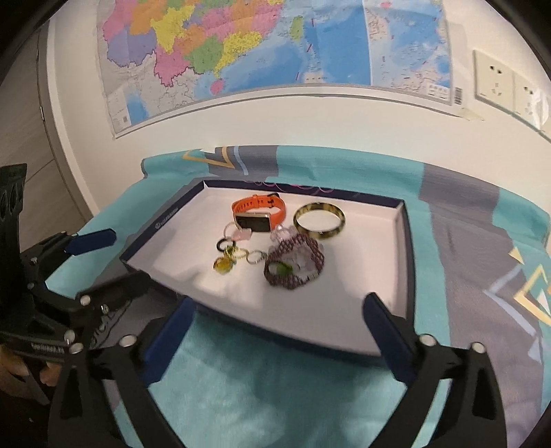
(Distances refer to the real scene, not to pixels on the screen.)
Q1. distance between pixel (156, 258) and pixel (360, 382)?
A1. About 25.7 centimetres.

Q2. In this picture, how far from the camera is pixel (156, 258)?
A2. Its depth is about 23.7 centimetres.

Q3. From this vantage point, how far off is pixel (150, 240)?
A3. It's 24.1 centimetres away.

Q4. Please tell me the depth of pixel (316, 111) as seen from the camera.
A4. Roughly 29.5 centimetres.

